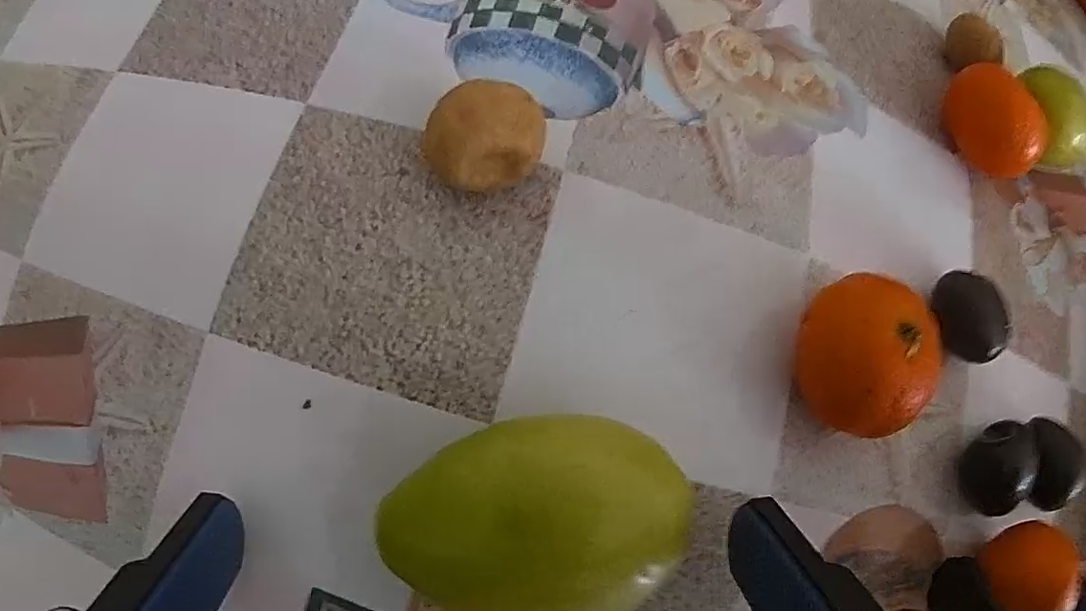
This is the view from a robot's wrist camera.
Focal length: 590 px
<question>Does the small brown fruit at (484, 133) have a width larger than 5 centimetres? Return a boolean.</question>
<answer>False</answer>
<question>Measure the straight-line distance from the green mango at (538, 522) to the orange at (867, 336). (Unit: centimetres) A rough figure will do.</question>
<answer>I get 8 centimetres.</answer>
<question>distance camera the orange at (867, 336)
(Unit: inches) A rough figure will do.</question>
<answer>The camera is 4 inches from the orange at (867, 336).</answer>
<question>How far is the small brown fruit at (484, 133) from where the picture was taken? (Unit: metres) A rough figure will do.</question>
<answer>0.11 metres.</answer>
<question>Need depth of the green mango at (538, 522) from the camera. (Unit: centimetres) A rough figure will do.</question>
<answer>Looks like 8 centimetres.</answer>
